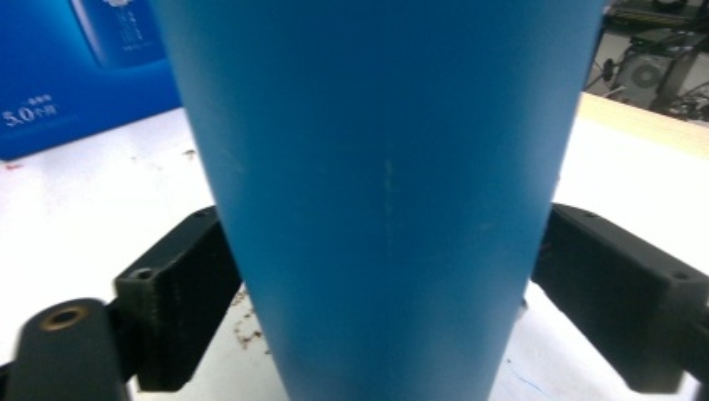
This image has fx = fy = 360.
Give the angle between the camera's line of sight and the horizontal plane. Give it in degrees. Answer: 40
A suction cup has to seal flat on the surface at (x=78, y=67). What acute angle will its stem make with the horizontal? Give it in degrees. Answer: 2
